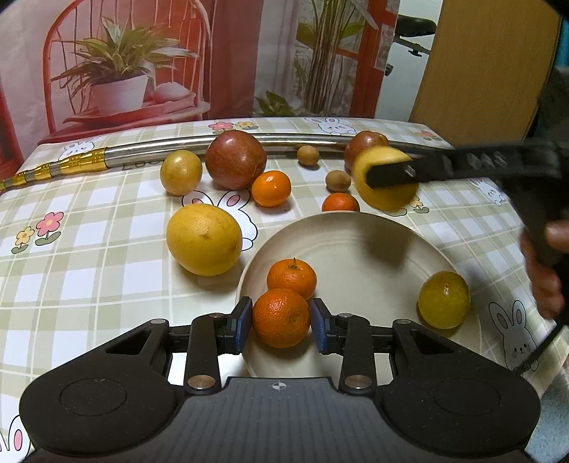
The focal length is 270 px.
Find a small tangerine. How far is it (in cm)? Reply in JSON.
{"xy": [271, 188], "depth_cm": 24.1}
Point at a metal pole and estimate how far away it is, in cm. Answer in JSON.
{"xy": [142, 157], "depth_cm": 28.2}
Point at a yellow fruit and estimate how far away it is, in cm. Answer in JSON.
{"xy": [180, 172], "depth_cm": 23.4}
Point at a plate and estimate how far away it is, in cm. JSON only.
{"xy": [359, 242], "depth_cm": 22.8}
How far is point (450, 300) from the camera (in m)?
0.159
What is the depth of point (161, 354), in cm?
7.8
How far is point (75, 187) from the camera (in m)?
0.253
